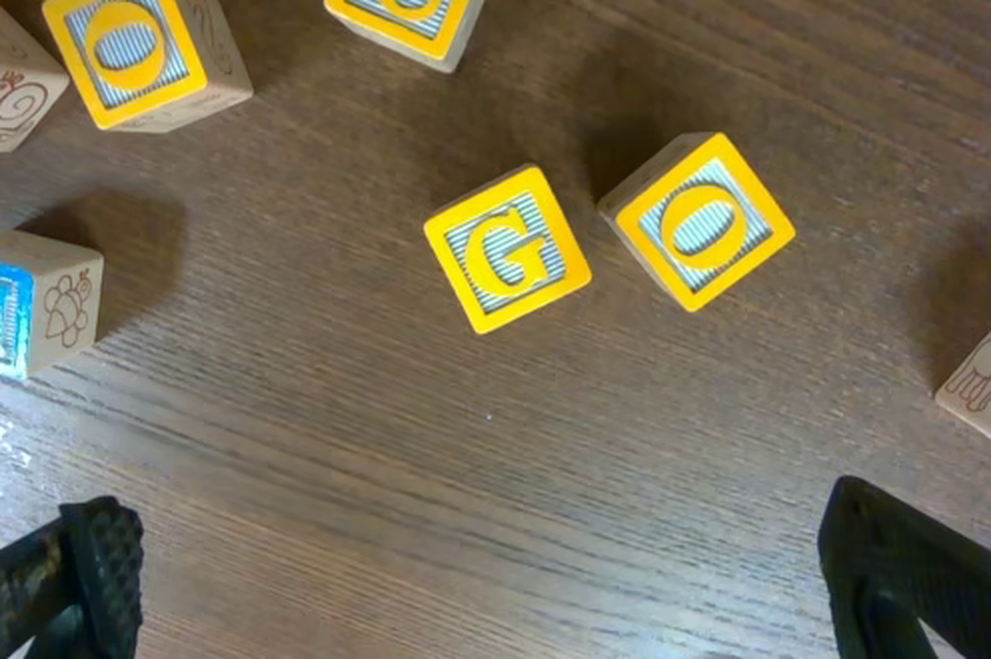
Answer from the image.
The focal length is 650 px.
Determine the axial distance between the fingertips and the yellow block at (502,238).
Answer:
approximately 7.1cm
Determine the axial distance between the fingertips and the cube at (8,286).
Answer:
approximately 7.5cm
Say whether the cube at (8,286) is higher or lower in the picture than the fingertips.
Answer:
higher
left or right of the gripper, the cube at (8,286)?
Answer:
left
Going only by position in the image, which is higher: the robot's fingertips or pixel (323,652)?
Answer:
the robot's fingertips
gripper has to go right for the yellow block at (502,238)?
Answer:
yep
